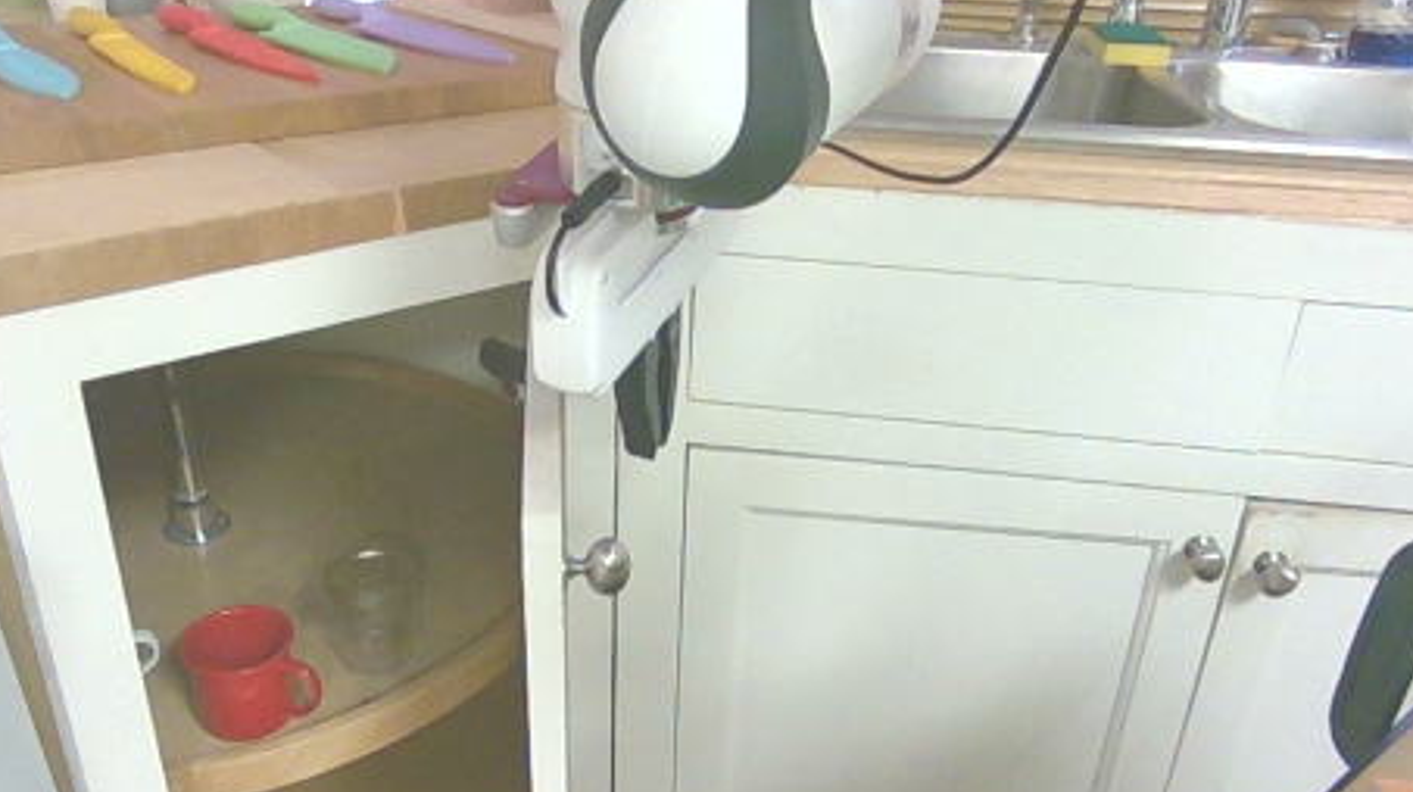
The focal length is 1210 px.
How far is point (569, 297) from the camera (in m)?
0.558
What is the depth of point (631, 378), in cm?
66.6
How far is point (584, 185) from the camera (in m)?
0.584
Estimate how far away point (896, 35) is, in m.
0.480
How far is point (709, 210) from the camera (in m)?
0.470
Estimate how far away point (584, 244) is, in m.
0.560
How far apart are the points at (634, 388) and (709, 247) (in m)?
0.091
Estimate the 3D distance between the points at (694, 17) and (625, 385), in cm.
28.5
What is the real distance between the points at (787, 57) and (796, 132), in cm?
2.8
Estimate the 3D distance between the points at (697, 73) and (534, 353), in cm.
19.6
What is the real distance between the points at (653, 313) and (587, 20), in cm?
20.1
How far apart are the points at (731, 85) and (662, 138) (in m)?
0.033
